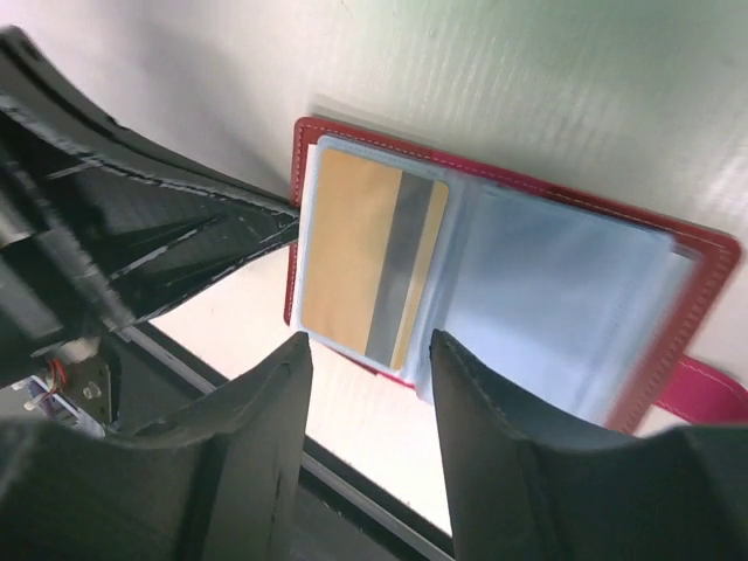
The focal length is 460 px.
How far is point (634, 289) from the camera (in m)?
0.149
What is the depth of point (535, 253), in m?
0.158
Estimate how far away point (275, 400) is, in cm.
9.3
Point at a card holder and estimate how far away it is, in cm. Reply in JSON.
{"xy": [567, 289], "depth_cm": 15.7}
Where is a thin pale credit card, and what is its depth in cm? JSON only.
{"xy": [378, 213], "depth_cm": 17.8}
